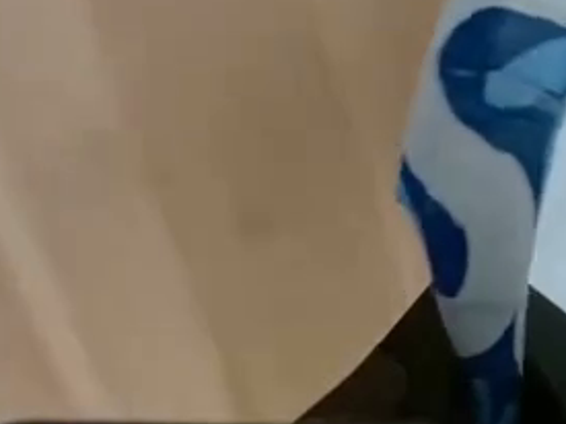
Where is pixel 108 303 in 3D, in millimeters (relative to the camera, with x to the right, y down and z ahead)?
(-37, 20, 157)

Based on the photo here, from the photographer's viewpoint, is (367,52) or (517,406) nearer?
(517,406)

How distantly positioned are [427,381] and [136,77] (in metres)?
0.100

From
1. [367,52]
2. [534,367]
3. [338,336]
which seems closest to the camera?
[534,367]

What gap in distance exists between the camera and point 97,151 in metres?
0.152

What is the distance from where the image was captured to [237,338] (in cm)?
16.1

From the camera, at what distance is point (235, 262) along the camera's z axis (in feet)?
0.505

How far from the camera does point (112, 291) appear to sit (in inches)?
6.18

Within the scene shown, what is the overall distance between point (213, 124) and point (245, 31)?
0.068 ft

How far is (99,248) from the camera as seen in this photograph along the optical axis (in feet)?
0.524

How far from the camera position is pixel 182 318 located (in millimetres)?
161

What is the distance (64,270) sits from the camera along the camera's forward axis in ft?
0.533

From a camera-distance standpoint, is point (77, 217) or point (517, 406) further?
point (77, 217)

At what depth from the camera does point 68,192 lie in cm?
15.7

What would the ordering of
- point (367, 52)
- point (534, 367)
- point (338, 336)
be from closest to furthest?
1. point (534, 367)
2. point (367, 52)
3. point (338, 336)

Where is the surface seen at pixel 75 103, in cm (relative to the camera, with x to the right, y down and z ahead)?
(-4.2, -2.3, 14.9)

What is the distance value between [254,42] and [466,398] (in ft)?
0.290

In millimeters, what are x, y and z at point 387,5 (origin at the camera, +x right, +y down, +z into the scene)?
(20, -40, 127)

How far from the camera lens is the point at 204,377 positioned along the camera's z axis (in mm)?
165

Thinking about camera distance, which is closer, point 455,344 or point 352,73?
point 455,344

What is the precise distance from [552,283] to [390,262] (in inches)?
1.48

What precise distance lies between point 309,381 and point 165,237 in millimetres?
47
